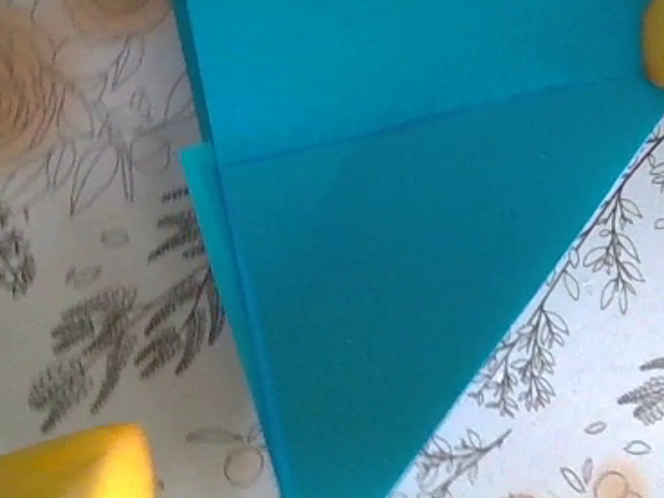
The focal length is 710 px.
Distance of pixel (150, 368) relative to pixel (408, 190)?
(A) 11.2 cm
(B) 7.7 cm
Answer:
B
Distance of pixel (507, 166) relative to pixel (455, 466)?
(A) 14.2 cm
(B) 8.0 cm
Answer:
B
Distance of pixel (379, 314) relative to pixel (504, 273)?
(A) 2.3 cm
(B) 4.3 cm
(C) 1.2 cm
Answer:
A
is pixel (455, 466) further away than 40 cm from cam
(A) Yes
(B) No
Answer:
B
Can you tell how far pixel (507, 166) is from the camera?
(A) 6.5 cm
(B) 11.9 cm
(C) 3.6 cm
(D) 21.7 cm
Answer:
B
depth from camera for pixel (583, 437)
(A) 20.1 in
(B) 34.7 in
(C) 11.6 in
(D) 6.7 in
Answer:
D
